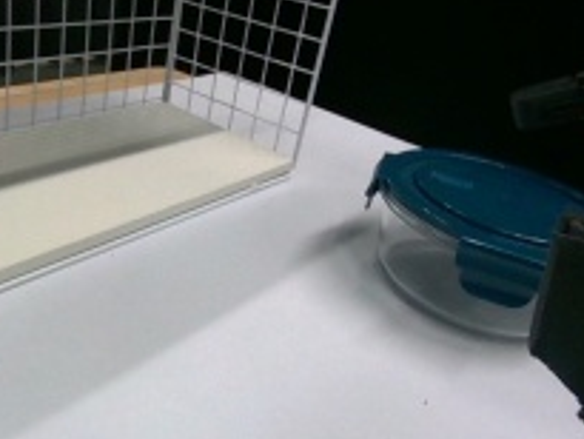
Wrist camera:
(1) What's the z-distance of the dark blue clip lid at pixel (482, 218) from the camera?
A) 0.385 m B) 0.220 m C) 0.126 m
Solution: A)
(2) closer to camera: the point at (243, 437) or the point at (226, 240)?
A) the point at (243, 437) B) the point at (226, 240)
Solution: A)
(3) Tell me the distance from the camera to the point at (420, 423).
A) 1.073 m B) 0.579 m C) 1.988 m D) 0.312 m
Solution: D)
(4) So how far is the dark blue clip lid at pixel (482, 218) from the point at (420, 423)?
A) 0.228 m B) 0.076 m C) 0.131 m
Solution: C)
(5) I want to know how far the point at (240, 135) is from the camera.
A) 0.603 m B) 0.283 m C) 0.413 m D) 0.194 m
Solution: A)
